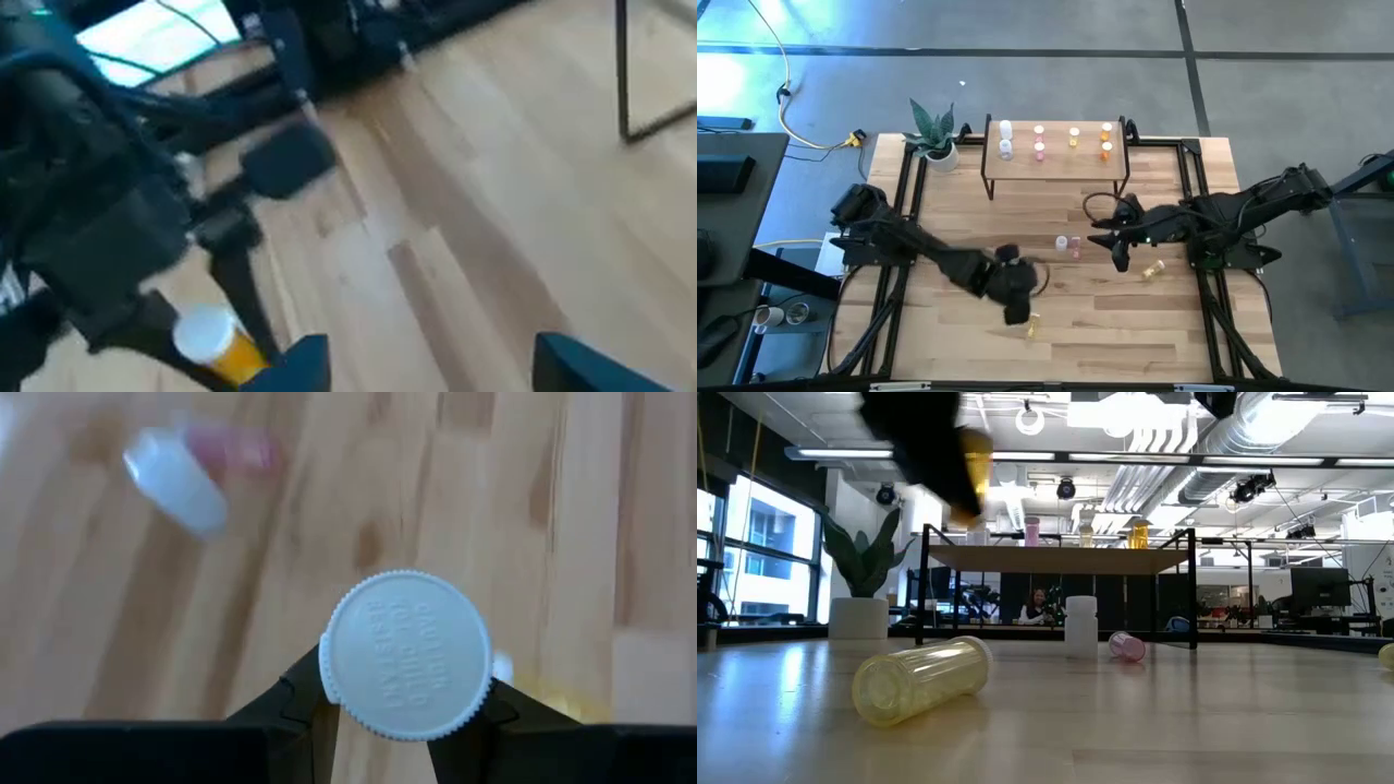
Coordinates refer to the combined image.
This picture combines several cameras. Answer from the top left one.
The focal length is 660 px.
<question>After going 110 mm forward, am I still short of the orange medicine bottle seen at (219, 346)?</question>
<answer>yes</answer>
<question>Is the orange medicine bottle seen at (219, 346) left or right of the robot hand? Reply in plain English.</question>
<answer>With respect to the fingers, the orange medicine bottle seen at (219, 346) is located on the left.</answer>
